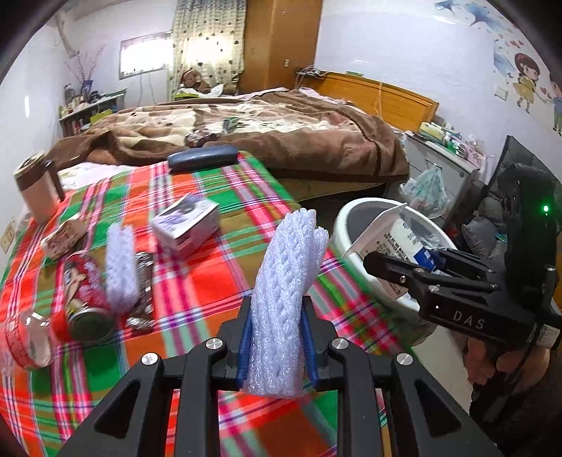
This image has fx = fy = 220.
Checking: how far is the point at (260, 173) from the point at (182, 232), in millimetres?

Around 225 millimetres, point to point.

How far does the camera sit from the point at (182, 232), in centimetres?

It's about 20.3 centimetres away.

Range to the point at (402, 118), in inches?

42.8 inches or so.

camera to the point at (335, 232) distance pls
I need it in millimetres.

Somewhere near 288 millimetres.

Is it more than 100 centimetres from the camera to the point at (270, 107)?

Yep.

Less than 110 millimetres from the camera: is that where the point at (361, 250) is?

Nope.

